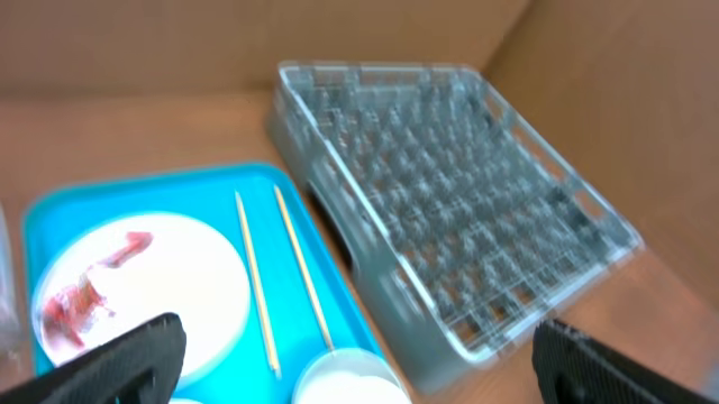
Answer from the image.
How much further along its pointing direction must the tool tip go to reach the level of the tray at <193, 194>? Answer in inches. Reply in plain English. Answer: Still 14.4in.
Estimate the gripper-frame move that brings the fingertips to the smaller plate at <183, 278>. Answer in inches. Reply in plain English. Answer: Move 7.6in left, 7.0in down and 9.8in forward.
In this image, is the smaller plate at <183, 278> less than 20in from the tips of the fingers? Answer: Yes
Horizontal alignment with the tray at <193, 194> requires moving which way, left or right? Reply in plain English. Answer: From what I can see, left.
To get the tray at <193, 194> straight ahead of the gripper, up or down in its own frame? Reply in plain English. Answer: It's down.
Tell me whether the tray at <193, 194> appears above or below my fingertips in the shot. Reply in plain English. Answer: The tray at <193, 194> appears above the fingertips in the shot.
